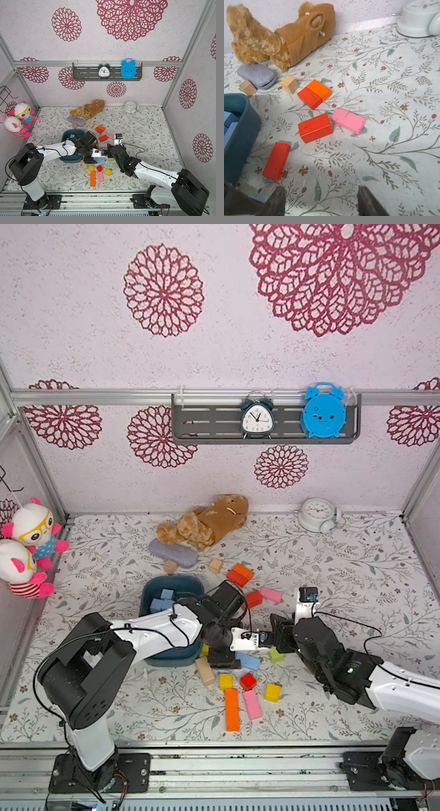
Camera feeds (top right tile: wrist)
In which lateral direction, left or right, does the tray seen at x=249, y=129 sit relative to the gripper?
left
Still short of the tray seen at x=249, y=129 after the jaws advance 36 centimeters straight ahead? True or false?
false
